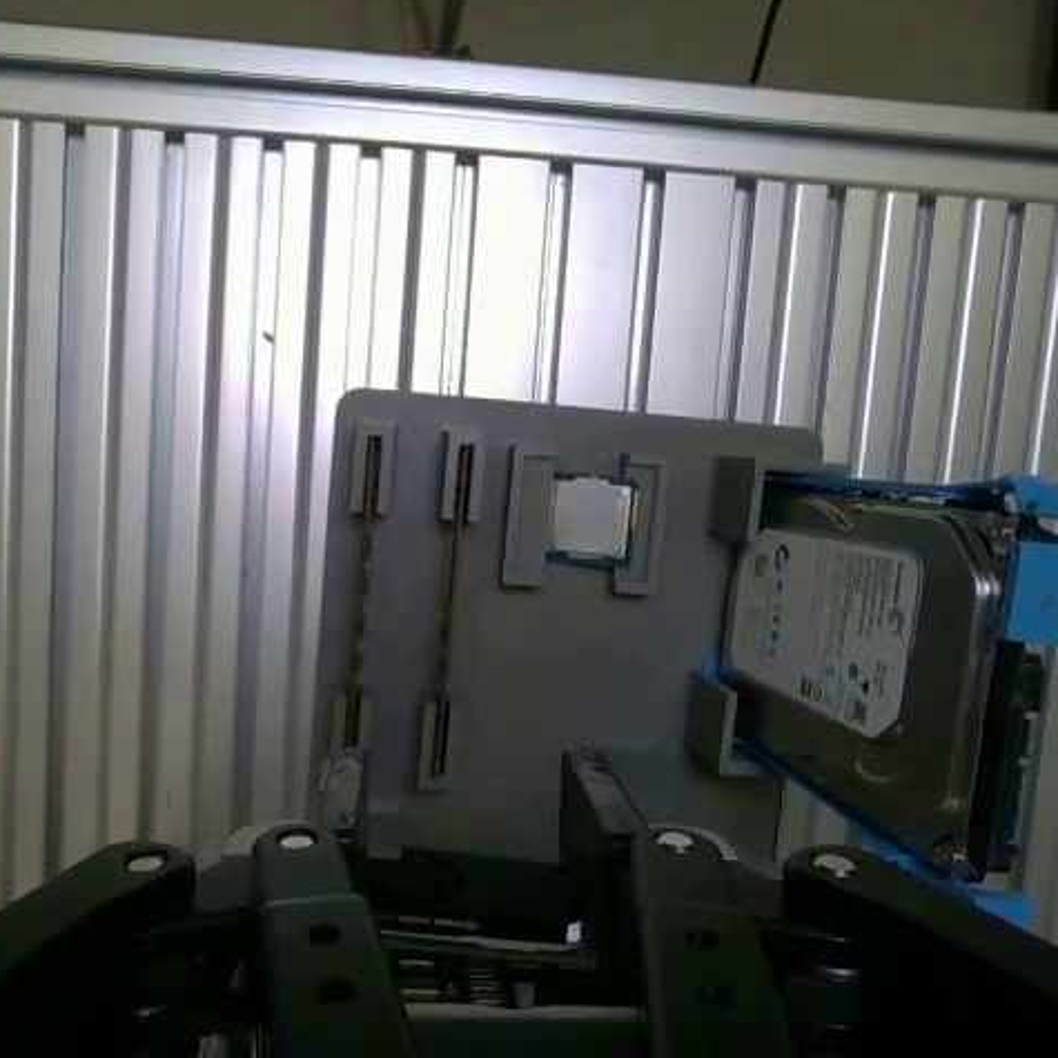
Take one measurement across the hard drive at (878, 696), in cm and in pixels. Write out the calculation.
True size ≈ 10.5 cm
Endpoints: (850, 813), (929, 489)
Size in the image = √((929 - 850)² + (813 - 489)²) = 333 px
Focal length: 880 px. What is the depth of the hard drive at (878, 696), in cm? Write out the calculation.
Depth = focal length × true size / size in the image = 880 × 10.5 / 333 = 27.7 cm
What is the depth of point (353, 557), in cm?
36.7
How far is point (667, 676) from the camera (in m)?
0.378
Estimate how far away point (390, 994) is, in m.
0.079
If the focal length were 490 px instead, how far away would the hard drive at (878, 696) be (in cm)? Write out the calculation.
Depth = focal length × true size / size in the image = 490 × 10.5 / 333 = 15.5 cm
